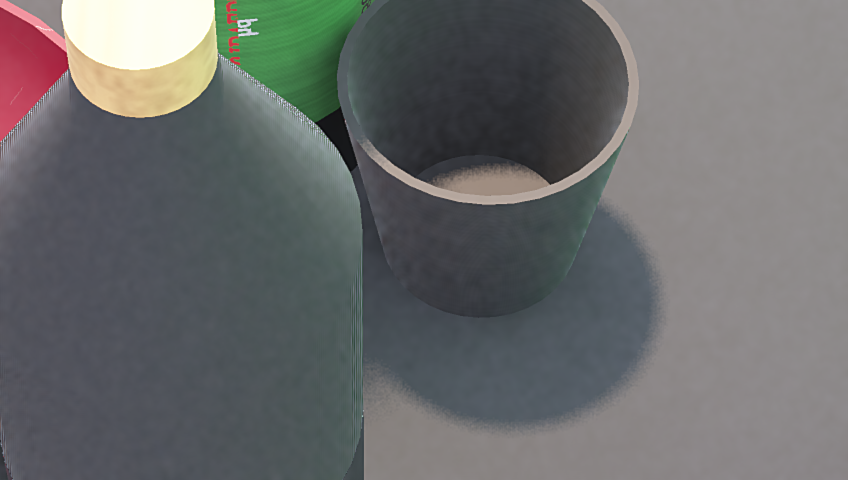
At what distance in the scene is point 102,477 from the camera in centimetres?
65.1

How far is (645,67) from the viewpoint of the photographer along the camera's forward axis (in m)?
0.961

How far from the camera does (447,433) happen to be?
2.899 feet

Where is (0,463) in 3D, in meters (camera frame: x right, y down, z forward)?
(-0.126, 0.067, 0.876)

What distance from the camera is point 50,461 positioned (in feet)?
2.158

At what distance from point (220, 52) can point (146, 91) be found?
0.926 feet

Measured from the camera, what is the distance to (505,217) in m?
0.840

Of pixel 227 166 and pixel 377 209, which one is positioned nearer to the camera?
pixel 227 166

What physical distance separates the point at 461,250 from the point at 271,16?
89 mm

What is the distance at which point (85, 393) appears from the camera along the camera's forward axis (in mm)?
621

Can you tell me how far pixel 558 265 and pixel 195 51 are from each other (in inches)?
13.08

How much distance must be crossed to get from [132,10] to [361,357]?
0.134 m

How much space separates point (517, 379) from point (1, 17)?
0.197m

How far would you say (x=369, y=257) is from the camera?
918 millimetres

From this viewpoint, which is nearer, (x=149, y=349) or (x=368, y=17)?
(x=149, y=349)

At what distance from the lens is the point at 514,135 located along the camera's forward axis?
926 mm

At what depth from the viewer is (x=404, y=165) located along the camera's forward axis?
922 millimetres

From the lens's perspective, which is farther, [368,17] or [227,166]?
[368,17]

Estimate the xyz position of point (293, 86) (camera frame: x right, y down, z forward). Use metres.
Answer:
(-0.039, -0.046, 0.877)

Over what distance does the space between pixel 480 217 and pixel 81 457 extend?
22.0cm

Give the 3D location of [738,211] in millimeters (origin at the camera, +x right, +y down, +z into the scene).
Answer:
(100, -9, 930)
